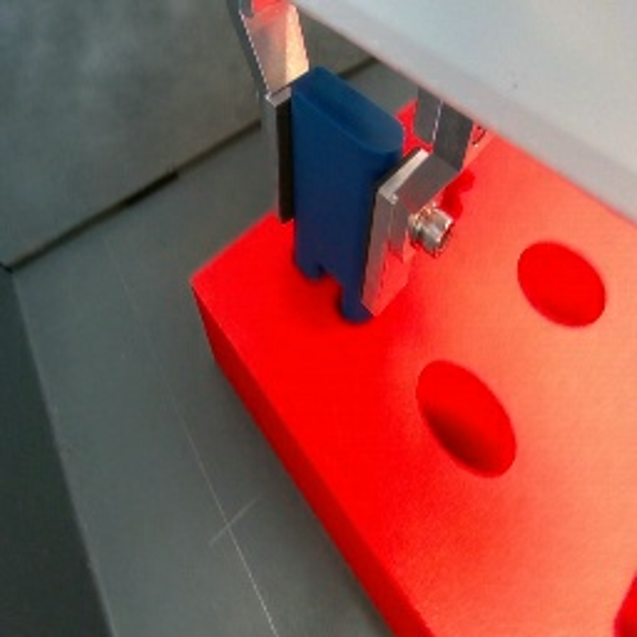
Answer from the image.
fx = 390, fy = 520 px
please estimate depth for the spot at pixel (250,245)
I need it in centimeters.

17.5 centimeters

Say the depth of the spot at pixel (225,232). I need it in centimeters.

25.1 centimeters

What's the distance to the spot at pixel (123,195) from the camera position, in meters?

0.259 meters

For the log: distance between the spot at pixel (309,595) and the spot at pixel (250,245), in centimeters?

11.4 centimeters

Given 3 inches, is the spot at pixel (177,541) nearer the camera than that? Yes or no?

no

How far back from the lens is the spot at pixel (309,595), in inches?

6.2 inches

